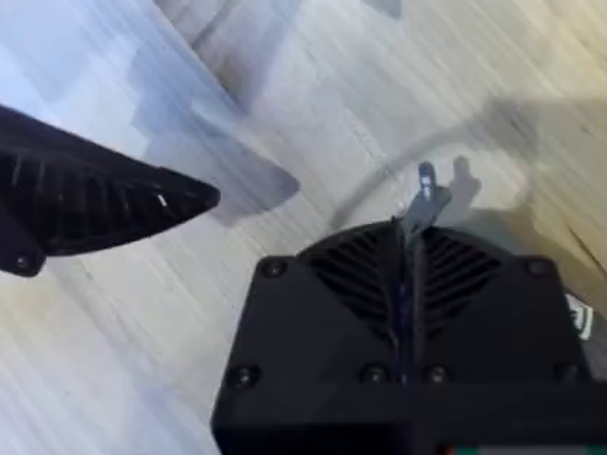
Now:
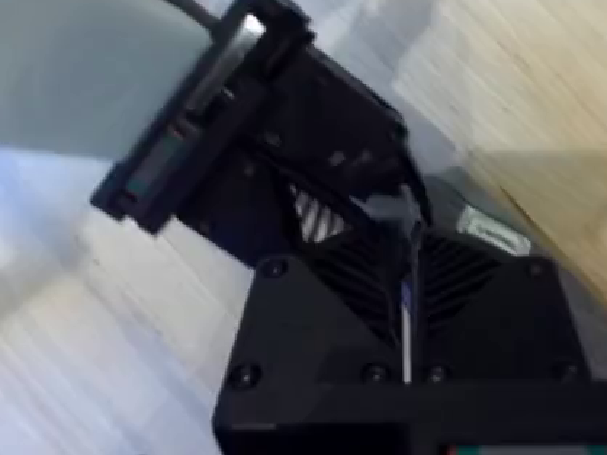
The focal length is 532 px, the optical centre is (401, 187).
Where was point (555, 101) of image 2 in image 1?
out of view
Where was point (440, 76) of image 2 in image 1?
[499, 80]
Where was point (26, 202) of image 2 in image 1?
hidden
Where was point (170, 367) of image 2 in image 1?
[166, 400]
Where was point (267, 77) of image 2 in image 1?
moved
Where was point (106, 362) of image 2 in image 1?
[99, 387]
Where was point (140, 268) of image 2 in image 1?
[134, 287]
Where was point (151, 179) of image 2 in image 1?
moved
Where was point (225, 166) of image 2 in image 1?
moved
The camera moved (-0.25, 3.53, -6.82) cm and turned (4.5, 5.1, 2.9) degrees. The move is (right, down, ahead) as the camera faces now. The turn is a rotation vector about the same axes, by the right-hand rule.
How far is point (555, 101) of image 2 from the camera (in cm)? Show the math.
Same point in image 1: out of view, so can't triangulate
Depth by eye ~ 31.5 cm
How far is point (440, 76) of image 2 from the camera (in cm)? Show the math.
Same point in image 1: (499, 80)
Lens distortion: small
Corrected for the turn = (499, 80) rotated by (-4.5, -5.1, -2.9) degrees = (445, 120)
Parallax in y = 120 - 76 = 44 px
Pixels from centre = 120 - 187 = -67 px
Depth = (focal length * move down - pixels from centre * move ahead) / parallax = (532 * 3.53 - (-67) * (-6.82)) / 44 = (1877.96 - 456.94) / 44 = 1421.02 / 44 = 32.3 cm
